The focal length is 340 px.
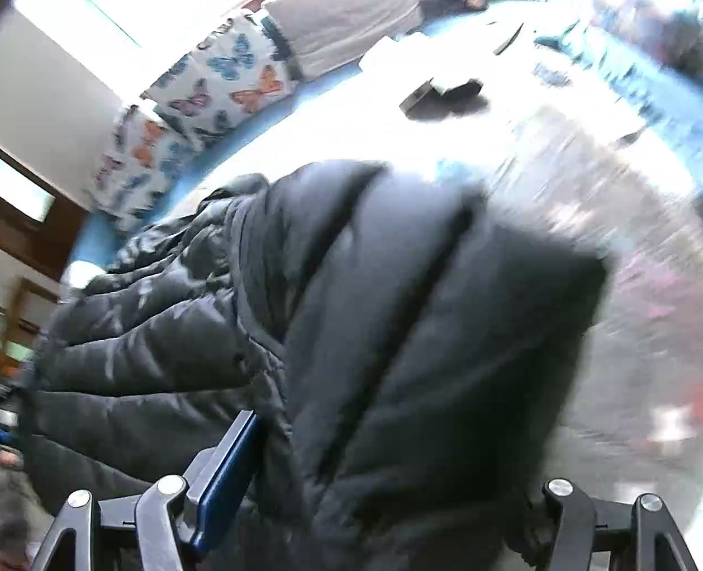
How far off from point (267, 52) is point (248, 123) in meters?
0.318

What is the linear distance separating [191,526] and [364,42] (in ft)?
4.702

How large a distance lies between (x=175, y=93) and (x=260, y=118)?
0.431m

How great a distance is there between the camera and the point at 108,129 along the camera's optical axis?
122.6 centimetres

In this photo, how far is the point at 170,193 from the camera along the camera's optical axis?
132.7 centimetres

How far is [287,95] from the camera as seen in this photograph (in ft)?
4.022

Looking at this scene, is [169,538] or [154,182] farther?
[154,182]

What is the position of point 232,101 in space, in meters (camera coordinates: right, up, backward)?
(-0.498, 0.777, -1.219)

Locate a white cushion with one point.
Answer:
[346,10]

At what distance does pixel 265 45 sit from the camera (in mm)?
1084

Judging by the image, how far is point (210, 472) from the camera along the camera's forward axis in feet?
0.246

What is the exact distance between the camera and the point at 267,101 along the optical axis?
123.3cm

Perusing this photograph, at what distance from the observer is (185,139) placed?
1.314m

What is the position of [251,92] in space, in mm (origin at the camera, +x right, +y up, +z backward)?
(-411, 800, -1203)

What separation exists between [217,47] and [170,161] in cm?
55.7

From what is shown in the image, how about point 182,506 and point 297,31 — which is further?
point 297,31

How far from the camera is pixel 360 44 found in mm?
1086
